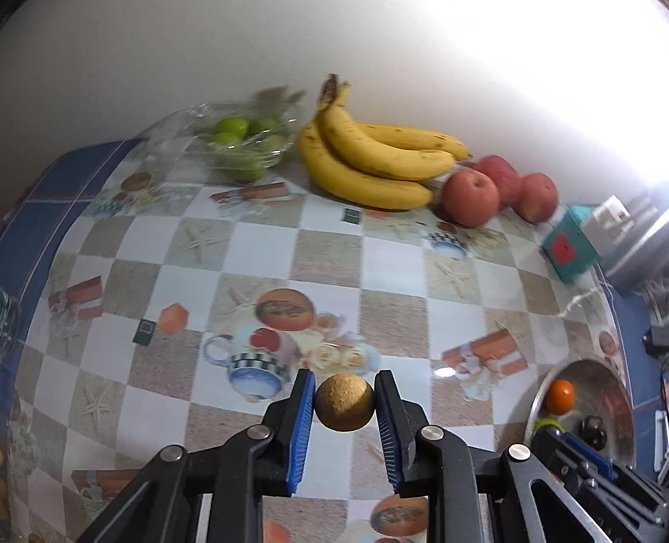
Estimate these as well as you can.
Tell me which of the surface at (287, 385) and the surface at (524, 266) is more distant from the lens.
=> surface at (524, 266)
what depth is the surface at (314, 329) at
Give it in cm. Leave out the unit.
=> 24.2
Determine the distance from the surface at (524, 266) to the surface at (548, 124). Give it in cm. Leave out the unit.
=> 25.2
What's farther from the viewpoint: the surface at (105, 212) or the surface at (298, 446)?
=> surface at (105, 212)
